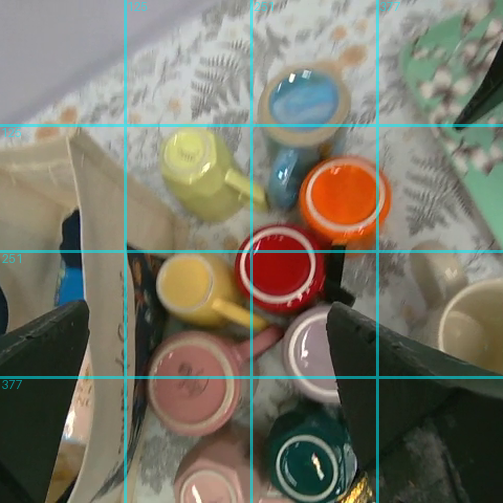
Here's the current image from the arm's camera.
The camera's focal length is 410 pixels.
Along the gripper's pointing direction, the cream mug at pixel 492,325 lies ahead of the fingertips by 112 millimeters.
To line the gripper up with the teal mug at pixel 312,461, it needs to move 80 millimeters right.
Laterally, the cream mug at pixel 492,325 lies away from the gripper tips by 261 millimeters right.
